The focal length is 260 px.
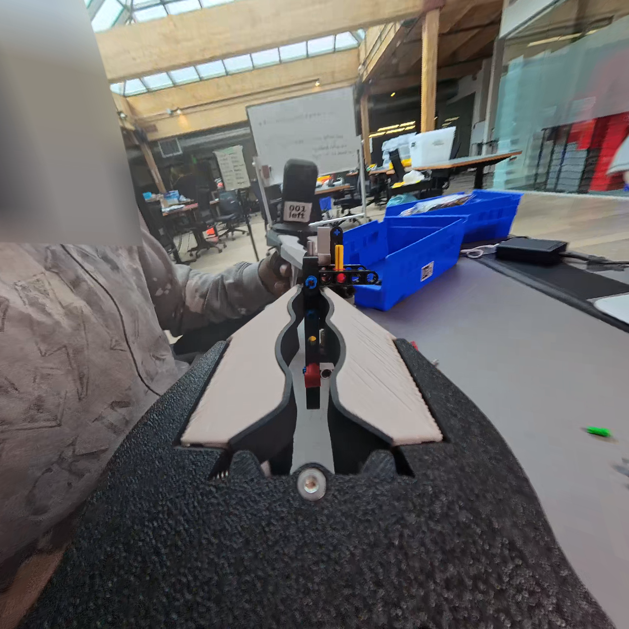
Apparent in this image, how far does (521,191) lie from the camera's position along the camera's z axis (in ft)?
15.821

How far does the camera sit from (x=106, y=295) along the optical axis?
0.281m

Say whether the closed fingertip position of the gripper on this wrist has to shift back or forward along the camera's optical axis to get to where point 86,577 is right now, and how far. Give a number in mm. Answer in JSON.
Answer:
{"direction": "back", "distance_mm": 110}

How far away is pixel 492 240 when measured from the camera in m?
0.687

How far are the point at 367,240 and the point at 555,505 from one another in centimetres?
57.6

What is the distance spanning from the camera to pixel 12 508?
0.580 ft

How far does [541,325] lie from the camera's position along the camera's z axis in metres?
0.355

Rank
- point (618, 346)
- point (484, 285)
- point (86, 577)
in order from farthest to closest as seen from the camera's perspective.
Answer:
point (484, 285), point (618, 346), point (86, 577)

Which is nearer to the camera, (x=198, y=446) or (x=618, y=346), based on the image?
(x=198, y=446)

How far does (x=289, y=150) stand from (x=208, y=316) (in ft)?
7.647

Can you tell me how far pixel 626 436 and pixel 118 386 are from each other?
1.489 feet

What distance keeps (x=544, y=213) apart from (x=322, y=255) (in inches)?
176.19

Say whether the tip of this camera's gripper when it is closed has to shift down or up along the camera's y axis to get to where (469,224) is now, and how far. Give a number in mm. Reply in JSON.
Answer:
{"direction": "up", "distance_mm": 216}

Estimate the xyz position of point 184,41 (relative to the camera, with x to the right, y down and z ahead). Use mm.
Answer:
(-2013, -4236, 4099)

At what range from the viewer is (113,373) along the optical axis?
0.261 metres

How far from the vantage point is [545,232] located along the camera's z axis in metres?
2.699

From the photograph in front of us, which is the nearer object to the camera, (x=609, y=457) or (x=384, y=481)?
(x=384, y=481)

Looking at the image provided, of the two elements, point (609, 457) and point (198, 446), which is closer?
point (198, 446)

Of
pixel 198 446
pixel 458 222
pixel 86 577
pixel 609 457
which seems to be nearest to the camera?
pixel 86 577

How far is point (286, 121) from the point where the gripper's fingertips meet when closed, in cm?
262.0

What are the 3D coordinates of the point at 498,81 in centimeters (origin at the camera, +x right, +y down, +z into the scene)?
(333.1, -422.8, 478.7)

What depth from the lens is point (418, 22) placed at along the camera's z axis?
15.700 feet

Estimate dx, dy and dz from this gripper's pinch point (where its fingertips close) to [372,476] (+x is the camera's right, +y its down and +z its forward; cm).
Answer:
(1.2, 4.7, -9.9)

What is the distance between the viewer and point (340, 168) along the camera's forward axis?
7.904 ft

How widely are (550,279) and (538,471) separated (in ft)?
1.286

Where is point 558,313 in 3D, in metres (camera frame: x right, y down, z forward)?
(0.346, -0.002, 0.374)

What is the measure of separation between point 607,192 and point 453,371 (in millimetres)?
5421
